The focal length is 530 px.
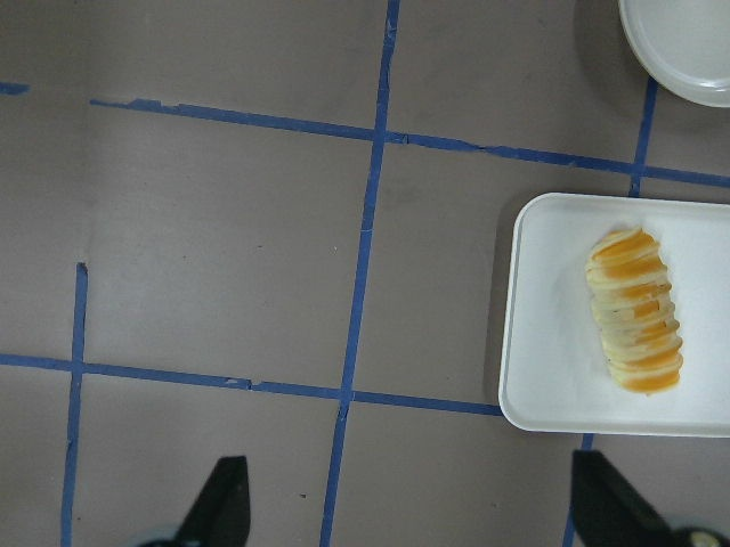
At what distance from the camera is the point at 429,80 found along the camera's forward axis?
461mm

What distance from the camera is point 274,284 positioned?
47.8 cm

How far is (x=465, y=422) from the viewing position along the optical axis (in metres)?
0.501

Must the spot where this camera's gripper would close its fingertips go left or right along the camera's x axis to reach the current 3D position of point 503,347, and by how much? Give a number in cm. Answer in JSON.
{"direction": "right", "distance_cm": 11.3}

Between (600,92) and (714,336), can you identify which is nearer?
(600,92)

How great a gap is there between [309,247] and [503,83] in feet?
0.732

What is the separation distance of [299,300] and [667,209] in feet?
1.131

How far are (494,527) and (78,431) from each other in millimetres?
404

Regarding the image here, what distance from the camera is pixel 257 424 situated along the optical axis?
0.493 meters

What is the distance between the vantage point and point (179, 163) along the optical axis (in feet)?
1.510

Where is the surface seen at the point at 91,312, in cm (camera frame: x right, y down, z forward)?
(-24.6, 3.5, 47.4)

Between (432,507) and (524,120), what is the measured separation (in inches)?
14.61

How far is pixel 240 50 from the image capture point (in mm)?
451

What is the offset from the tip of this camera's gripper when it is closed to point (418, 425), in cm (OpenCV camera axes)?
(3.6, 8.6, 33.9)

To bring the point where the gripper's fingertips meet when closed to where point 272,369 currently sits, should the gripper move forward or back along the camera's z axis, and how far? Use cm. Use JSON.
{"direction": "forward", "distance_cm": 32.7}

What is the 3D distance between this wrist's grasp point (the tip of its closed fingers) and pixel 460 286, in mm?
336

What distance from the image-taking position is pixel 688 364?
502mm

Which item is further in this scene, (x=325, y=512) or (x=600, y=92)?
(x=325, y=512)

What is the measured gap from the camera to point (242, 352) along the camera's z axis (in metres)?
0.484

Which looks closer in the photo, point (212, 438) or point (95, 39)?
point (95, 39)

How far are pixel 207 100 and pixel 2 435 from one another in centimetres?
35.9

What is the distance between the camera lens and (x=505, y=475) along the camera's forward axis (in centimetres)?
50.9

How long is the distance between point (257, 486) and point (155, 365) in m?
0.148

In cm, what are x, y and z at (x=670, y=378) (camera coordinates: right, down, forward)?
(26.5, 9.2, 46.3)

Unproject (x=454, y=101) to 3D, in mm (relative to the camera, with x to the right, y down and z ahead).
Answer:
(76, -150, 464)
